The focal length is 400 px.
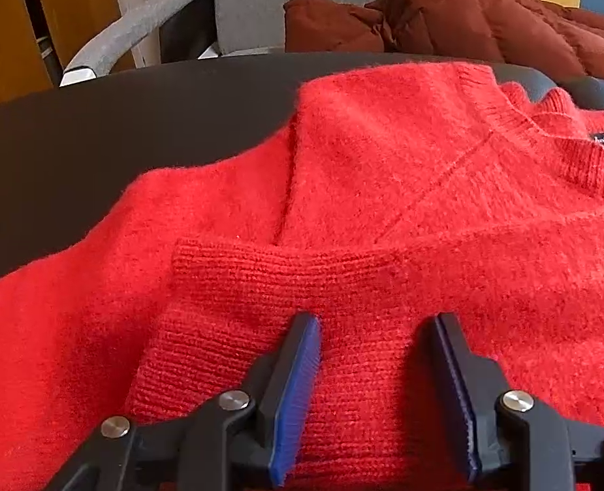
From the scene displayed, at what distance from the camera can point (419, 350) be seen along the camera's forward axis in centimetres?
10.8

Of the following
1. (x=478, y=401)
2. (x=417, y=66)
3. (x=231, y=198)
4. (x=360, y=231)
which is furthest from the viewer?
(x=417, y=66)

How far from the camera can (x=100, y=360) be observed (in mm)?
126

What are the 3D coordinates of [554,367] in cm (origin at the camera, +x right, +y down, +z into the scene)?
(7.0, 3.7, 9.5)

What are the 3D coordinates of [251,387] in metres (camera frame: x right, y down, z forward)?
(-0.013, 0.033, 0.089)

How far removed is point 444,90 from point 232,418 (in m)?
0.18

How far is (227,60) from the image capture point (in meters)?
0.30

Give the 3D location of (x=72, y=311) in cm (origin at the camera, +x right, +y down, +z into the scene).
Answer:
(-9.0, 2.6, 13.6)

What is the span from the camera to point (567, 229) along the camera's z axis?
4.56 inches

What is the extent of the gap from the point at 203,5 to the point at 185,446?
0.90m

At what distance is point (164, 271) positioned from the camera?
13.4 cm

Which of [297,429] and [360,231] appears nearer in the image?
[297,429]

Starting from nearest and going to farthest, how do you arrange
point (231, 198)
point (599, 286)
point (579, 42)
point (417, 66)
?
point (599, 286) → point (231, 198) → point (417, 66) → point (579, 42)

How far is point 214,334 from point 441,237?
0.08 meters

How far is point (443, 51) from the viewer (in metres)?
0.41

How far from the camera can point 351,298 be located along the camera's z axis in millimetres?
120

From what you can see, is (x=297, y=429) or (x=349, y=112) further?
(x=349, y=112)

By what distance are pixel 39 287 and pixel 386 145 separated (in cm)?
16.8

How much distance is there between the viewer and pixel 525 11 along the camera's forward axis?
1.215 feet

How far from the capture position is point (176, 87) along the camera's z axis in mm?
285

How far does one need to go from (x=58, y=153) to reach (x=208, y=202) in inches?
7.25

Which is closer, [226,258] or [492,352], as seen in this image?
[492,352]

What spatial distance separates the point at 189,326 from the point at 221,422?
0.171 ft
